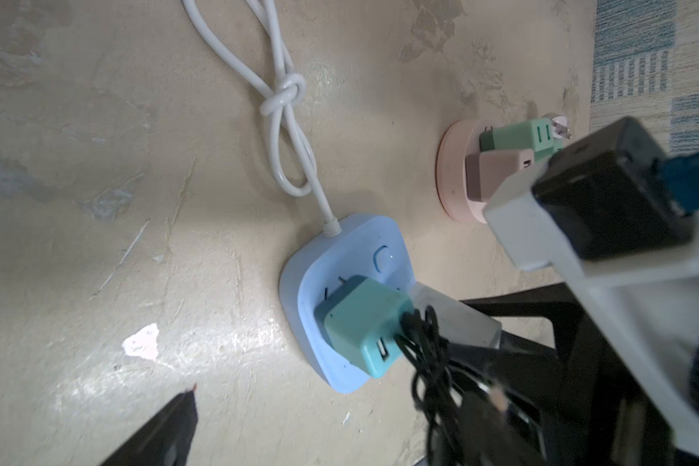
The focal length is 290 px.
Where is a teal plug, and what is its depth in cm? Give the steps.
Pixel: (360, 313)
Endpoints: (339, 353), (394, 289)
Size in pixels = √((394 − 339)² + (353 − 289)²) = 84 px
Actual size ≈ 4.7 cm
Distance from the camera = focal length × actual size ÷ size in pixels = 290 × 4.7 ÷ 84 = 16.2 cm
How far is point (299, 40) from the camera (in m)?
0.182
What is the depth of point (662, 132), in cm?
52.5
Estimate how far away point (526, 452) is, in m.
0.062
